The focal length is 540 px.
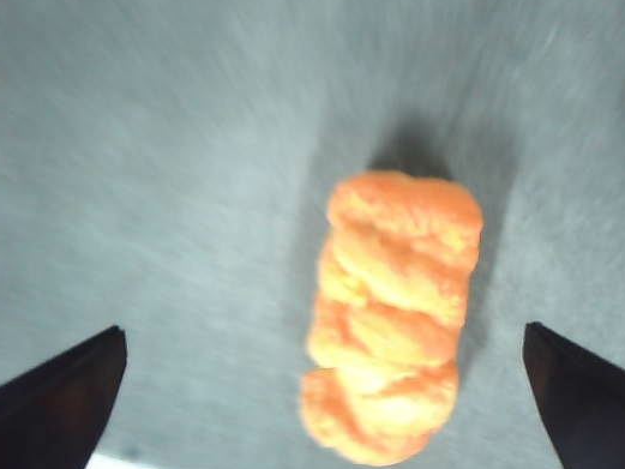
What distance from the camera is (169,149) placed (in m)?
0.245

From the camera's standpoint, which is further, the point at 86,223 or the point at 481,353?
the point at 86,223

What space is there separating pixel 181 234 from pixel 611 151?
181mm

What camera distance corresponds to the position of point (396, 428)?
0.630 feet

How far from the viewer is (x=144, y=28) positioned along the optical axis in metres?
0.238

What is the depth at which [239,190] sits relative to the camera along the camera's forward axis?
0.240 metres

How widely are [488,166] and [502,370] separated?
0.275 feet

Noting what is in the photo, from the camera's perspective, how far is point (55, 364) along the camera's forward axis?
10.4 centimetres

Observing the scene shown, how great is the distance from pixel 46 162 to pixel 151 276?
75mm

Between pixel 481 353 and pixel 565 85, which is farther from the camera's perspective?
pixel 481 353

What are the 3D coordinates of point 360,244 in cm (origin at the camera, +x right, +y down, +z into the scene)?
(1.7, 0.3, 18.7)

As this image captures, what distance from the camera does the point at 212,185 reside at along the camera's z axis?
0.796 feet

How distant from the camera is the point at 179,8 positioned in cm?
23.3

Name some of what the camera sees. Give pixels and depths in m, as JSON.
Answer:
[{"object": "golden-orange bread", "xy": [392, 317], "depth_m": 0.185}]

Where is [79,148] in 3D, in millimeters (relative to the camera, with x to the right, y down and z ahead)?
(-109, -41, 257)

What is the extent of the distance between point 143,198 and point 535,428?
0.197 metres

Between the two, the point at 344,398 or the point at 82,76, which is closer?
the point at 344,398

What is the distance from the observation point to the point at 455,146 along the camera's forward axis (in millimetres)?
212
